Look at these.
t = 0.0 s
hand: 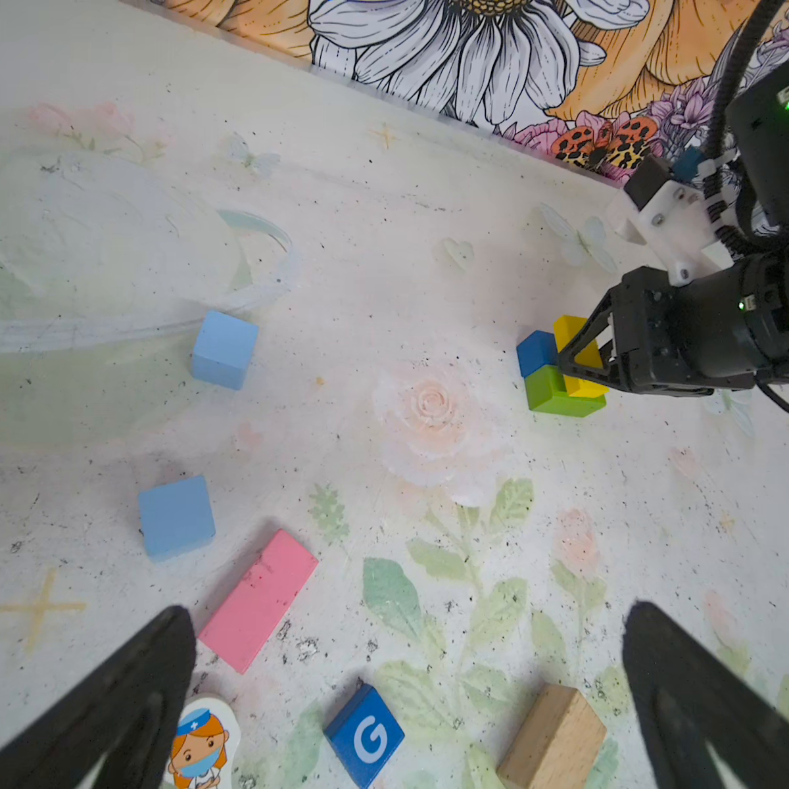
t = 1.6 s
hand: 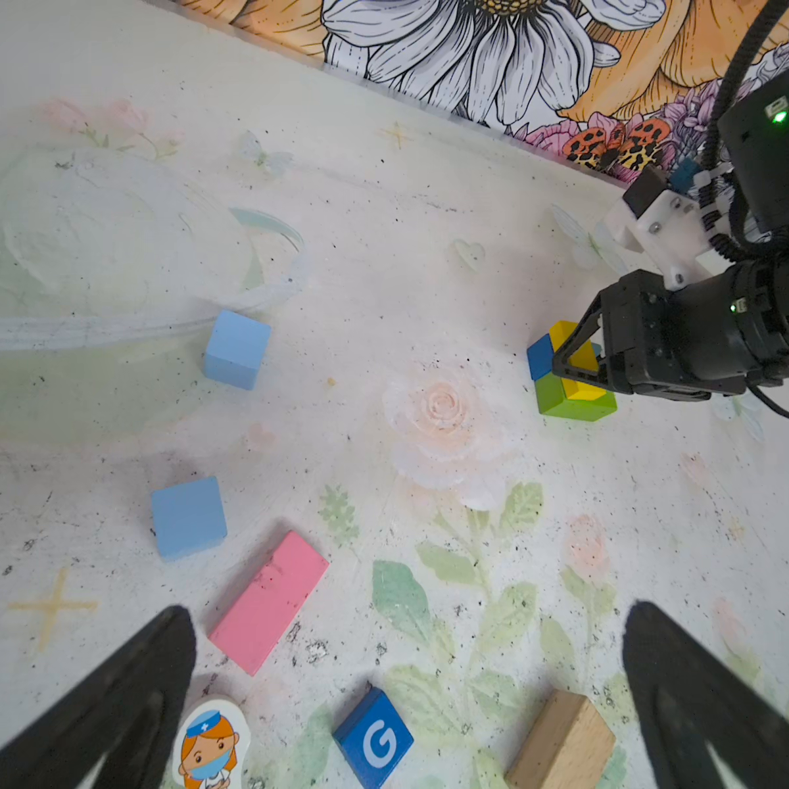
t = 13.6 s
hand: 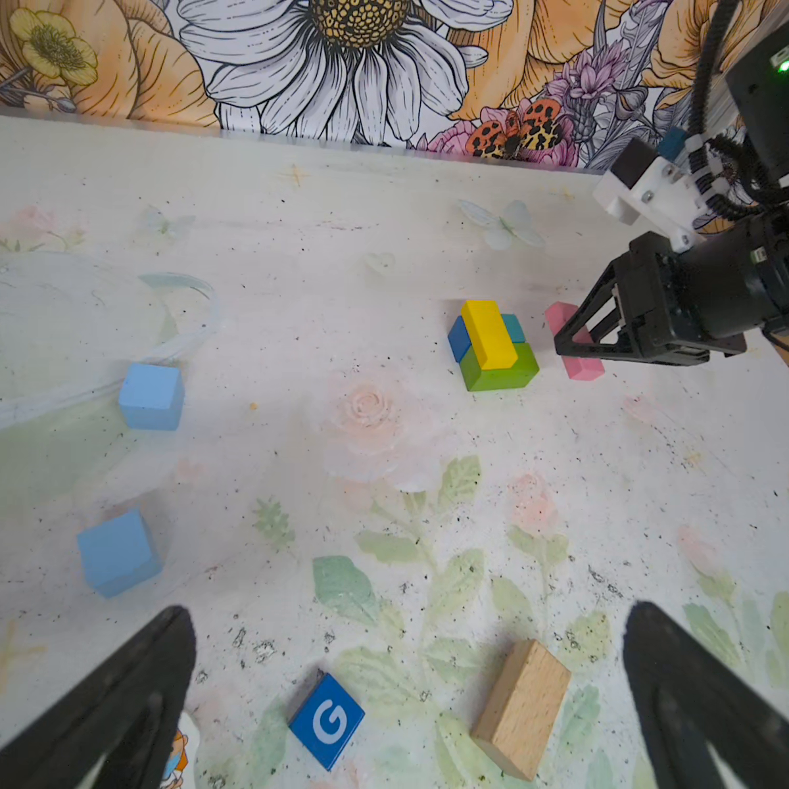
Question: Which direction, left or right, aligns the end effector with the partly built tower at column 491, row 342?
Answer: right

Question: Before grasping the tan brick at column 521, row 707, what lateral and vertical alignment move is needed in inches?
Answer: 2.5in right; 7.3in down

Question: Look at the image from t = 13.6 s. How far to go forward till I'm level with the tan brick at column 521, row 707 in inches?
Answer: ~3.4in

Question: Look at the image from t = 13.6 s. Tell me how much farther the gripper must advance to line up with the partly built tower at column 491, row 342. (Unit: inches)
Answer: ~11.2in

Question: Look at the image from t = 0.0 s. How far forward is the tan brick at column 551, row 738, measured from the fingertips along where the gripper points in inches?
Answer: ~3.0in

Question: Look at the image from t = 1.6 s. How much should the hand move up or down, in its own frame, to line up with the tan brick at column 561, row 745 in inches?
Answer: 7.7in down

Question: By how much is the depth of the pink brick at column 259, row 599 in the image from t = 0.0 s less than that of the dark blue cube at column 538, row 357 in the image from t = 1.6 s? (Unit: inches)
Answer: 6.2in

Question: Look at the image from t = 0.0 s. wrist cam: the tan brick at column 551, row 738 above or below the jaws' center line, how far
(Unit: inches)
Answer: 7.7in down

